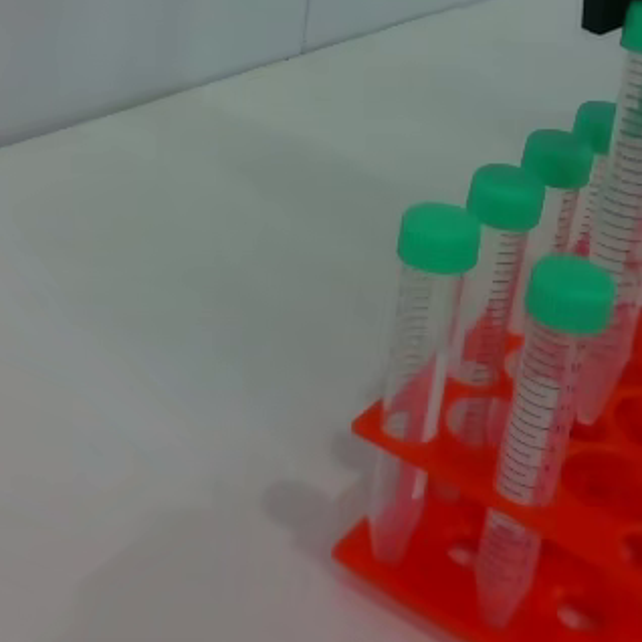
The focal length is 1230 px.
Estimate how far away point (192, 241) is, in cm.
52.8
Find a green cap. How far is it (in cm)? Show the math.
Position in the image: (570, 289)
Edge pixels: (530, 286), (611, 302)
Size in the image = √((611 − 530)² + (302 − 286)²) = 83 px
Actual size ≈ 1.9 cm
Depth = focal length × actual size / size in the image = 1230 × 1.9 / 83 = 28.2 cm
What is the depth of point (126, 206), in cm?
54.8
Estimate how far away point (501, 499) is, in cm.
32.6
